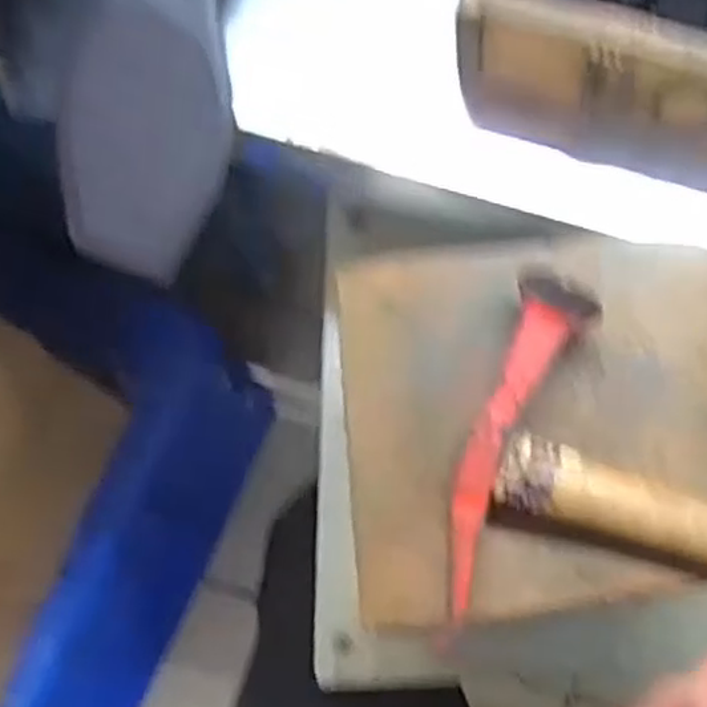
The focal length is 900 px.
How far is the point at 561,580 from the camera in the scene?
1.124 ft

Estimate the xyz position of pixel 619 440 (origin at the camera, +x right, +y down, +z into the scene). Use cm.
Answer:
(11.0, 3.6, 35.6)

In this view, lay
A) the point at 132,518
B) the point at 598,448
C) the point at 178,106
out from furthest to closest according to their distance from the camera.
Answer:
the point at 132,518 → the point at 178,106 → the point at 598,448

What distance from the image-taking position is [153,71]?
18.00 inches

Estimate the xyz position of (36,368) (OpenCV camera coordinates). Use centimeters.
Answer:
(-24.9, 1.5, 77.1)

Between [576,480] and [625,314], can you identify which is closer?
[576,480]

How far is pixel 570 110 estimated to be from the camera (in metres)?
0.42

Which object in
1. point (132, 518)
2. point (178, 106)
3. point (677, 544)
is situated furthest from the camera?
point (132, 518)

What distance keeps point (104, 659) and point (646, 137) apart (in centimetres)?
78.3

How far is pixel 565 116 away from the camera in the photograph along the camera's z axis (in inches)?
16.57

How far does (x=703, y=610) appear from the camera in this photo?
1.545ft

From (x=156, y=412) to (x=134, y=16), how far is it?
1.744 ft

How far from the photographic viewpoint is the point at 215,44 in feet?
1.50

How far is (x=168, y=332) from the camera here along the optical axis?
94.8 centimetres

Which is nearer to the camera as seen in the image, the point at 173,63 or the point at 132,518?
the point at 173,63

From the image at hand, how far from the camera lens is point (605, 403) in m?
0.36

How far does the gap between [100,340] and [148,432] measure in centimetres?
18.3

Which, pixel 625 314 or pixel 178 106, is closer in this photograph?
pixel 625 314

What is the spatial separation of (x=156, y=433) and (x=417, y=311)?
601 millimetres

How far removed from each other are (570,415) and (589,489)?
0.04m

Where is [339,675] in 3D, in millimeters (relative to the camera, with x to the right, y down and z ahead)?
(-6, 177, 491)

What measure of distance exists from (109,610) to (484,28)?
73.0 cm

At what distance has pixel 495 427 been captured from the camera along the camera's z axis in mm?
334
